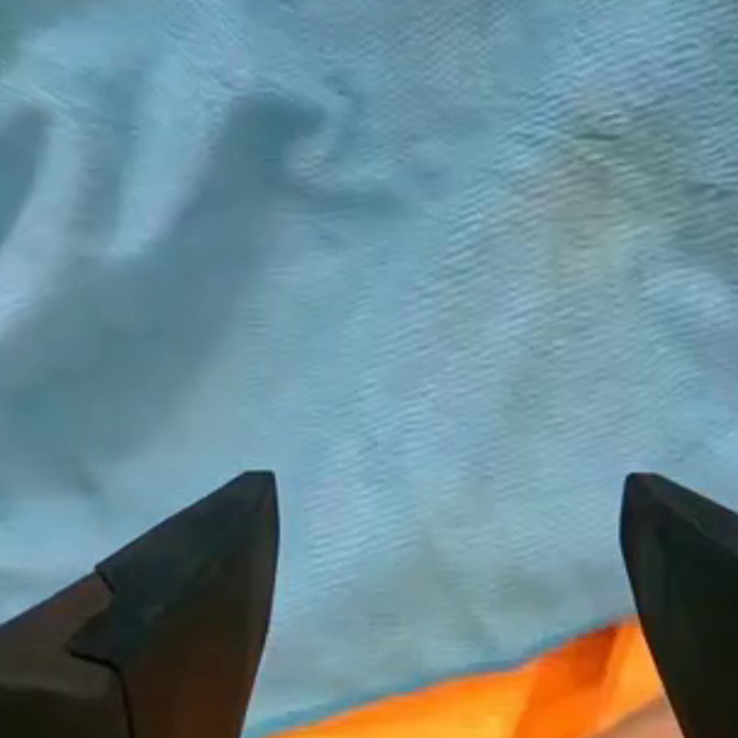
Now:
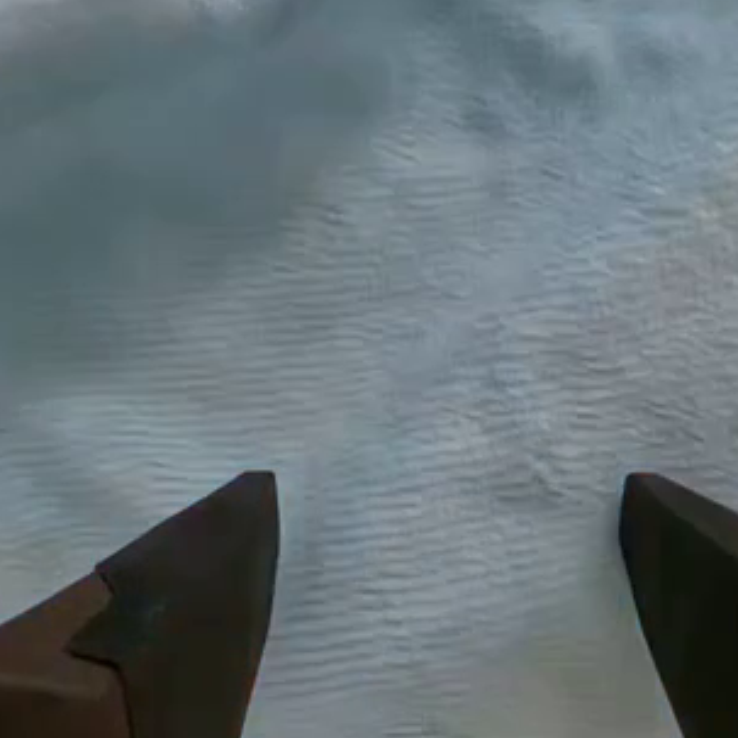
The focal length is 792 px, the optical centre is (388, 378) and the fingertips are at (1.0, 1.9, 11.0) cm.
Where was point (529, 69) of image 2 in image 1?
[341, 209]
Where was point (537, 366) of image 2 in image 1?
[379, 400]
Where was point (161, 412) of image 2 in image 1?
[186, 472]
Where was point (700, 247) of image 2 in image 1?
[456, 310]
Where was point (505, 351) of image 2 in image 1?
[359, 395]
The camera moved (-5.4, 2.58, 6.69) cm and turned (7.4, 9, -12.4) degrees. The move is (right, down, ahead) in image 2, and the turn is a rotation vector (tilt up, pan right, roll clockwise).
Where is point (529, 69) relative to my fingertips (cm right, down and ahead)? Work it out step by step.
Same point in image 1: (341, 209)
Lens distortion: small
Without the rotation = (341, 209) rotated by (-7.4, -9, 12.4) degrees = (244, 291)
Shift in x = 244 - 529 = -285 px
Pixels from centre = 244 - 388 = -144 px
Depth = (focal length * move right - pixels from centre * move ahead) / shift = (792 * (-5.4) - (-144) * 6.69) / (-285) = (-4276.8 - (-963.36)) / (-285) = -3313.44 / (-285) = 11.6 cm
Right of the camera = (x - centre x) * depth / focal length = (529 - 388) * 11.6 / 792 = 2.1 cm
Down from the camera = (y - centre y) * depth / focal length = (69 - 378) * 11.6 / 792 = -4.5 cm
Offset = (right, down, depth) - fingertips = (2.1, -4.5, 11.6) - (1.0, 1.9, 11.0) = (1.1, -6.4, 0.6) cm
Would closing now pinch that exact spot? no
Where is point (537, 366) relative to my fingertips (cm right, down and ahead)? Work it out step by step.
Same point in image 1: (379, 400)
Lens distortion: small
Without the rotation = (379, 400) rotated by (-7.4, -9, 12.4) degrees = (237, 488)
Shift in x = 237 - 537 = -300 px
Pixels from centre = 237 - 388 = -151 px
Depth = (focal length * move right - pixels from centre * move ahead) / shift = (792 * (-5.4) - (-151) * 6.69) / (-300) = (-4276.8 - (-1010.19)) / (-300) = -3266.61 / (-300) = 10.9 cm
Right of the camera = (x - centre x) * depth / focal length = (537 - 388) * 10.9 / 792 = 2.1 cm
Down from the camera = (y - centre y) * depth / focal length = (366 - 378) * 10.9 / 792 = -0.2 cm
Offset = (right, down, depth) - fingertips = (2.1, -0.2, 10.9) - (1.0, 1.9, 11.0) = (1.1, -2.1, -0.1) cm
Would closing now pinch that exact spot? no
